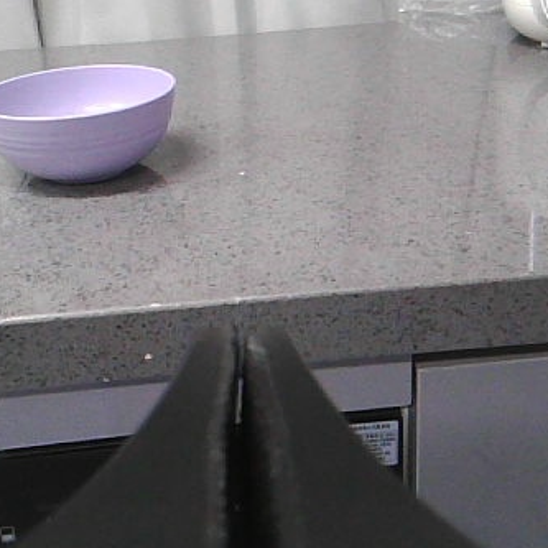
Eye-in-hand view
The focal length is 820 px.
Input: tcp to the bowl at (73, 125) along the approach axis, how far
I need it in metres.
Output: 0.37 metres
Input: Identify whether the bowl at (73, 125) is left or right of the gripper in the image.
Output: left
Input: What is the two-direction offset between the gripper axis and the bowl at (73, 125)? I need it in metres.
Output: left by 0.10 metres and down by 0.07 metres
